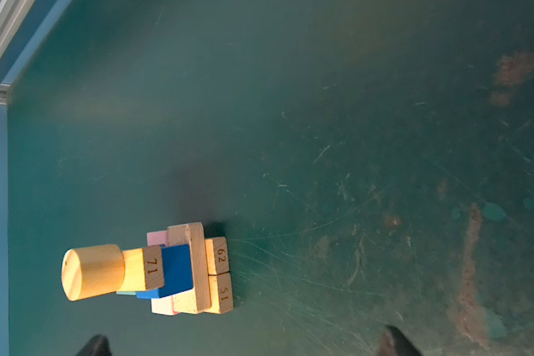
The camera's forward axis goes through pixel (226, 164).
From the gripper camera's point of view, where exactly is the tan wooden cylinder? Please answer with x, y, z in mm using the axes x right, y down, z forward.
[-89, 72, 228]

